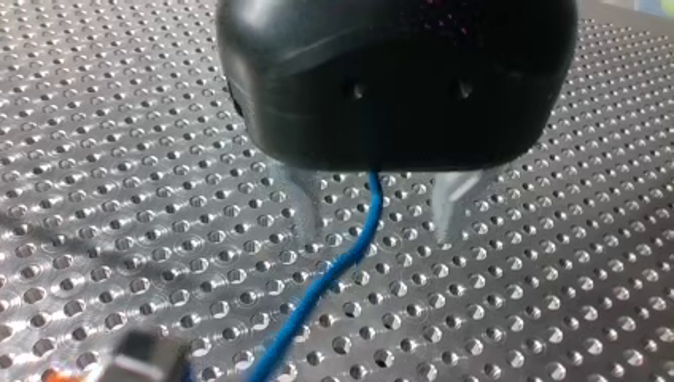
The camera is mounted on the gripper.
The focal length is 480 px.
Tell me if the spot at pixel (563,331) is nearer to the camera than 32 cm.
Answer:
Yep
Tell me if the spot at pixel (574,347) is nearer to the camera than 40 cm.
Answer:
Yep
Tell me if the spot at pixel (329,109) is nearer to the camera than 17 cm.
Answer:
Yep
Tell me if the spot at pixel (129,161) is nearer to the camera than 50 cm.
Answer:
Yep
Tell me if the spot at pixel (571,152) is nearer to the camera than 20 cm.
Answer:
Nope
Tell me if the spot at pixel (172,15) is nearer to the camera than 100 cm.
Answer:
Yep
